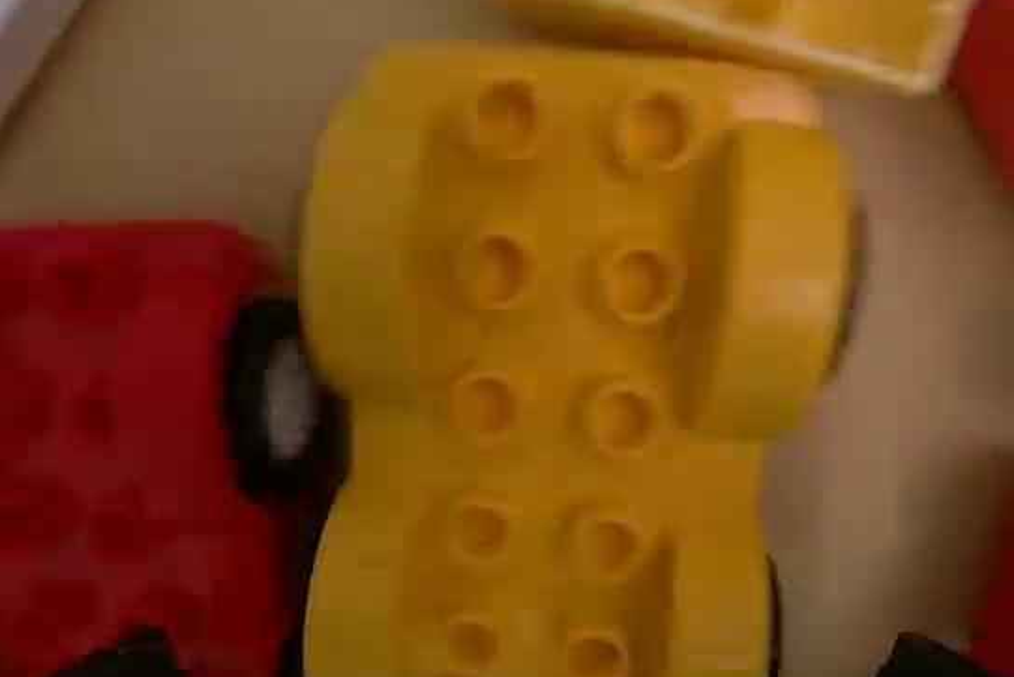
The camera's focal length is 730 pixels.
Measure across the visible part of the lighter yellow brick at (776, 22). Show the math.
True span ~ 5.0 cm
Edge pixels: (533, 22), (966, 22)
Apparent span = 966 - 533 = 433 px
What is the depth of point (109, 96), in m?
0.106
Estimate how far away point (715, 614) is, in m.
0.077
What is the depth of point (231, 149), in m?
0.106
